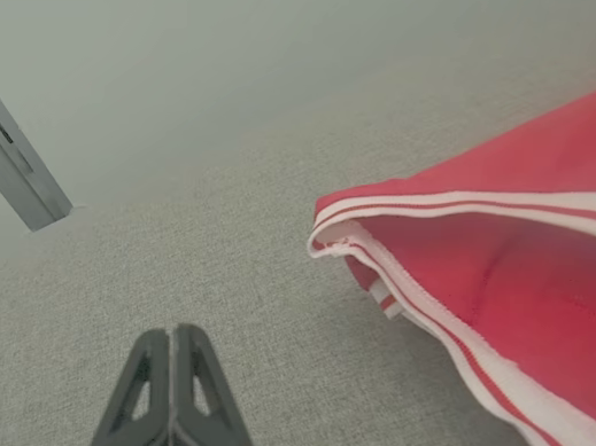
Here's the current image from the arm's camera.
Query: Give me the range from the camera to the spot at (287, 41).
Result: About 28.1 in.
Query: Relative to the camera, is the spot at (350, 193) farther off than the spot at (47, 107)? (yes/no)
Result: no
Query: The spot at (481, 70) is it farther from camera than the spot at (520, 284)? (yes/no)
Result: yes
